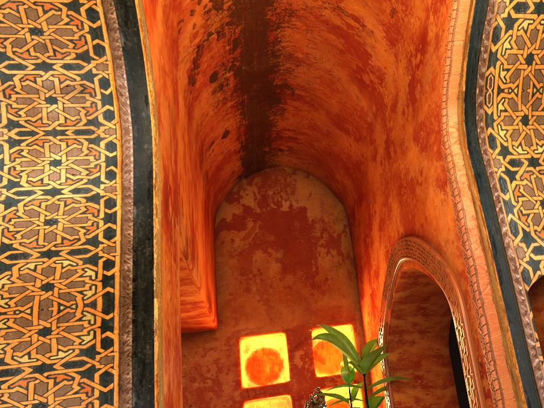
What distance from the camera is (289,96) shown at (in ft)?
22.3

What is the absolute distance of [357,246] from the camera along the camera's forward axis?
753cm

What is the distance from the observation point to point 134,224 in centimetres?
333

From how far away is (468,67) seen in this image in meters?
3.60

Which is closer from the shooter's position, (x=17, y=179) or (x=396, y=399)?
(x=17, y=179)

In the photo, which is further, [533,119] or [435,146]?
[435,146]

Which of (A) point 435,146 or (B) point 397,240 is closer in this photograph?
(A) point 435,146

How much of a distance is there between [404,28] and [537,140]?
1.68 meters

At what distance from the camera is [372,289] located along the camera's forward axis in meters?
6.67

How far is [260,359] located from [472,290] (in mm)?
5159

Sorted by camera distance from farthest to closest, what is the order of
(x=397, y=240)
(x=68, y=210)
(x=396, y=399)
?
(x=396, y=399) → (x=397, y=240) → (x=68, y=210)

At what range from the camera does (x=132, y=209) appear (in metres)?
3.38

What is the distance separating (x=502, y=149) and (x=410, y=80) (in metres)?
1.36

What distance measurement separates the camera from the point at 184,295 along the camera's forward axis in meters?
5.55

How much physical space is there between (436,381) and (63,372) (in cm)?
442

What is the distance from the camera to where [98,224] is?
3331 mm

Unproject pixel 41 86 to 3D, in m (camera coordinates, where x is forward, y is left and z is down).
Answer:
(3.52, 1.35, -0.69)

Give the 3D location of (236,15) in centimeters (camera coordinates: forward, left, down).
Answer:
(530, 34, -180)

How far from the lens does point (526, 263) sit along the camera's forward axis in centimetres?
324

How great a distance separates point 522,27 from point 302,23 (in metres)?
2.62

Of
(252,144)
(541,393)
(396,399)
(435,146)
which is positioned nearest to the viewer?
(541,393)

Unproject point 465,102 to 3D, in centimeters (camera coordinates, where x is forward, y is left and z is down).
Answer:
(365, -140, -76)

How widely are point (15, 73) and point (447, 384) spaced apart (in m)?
5.25
